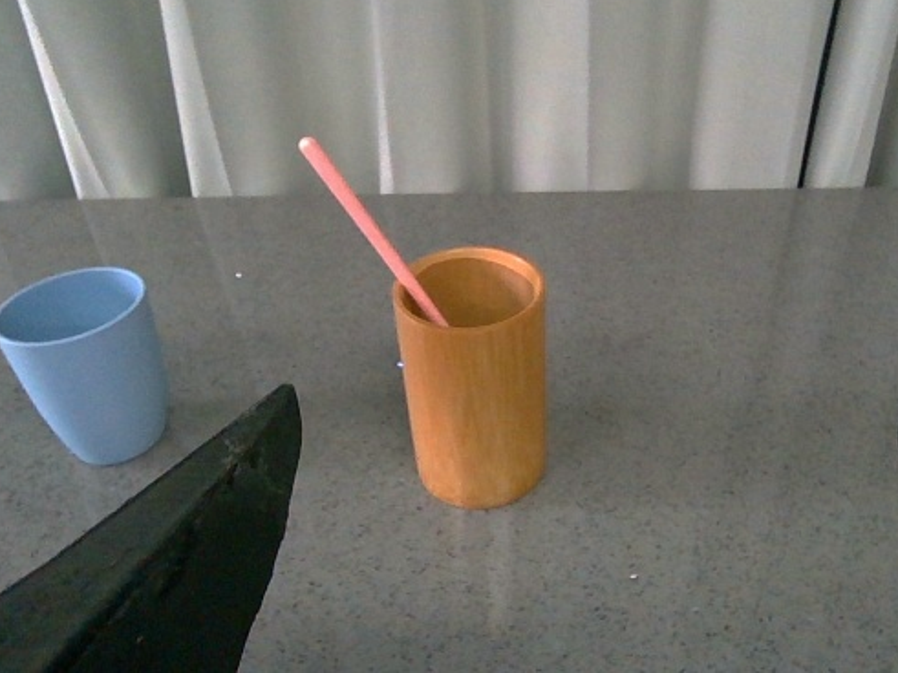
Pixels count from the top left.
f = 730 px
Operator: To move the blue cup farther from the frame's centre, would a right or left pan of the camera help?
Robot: Right
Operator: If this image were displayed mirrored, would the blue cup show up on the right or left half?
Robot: Right
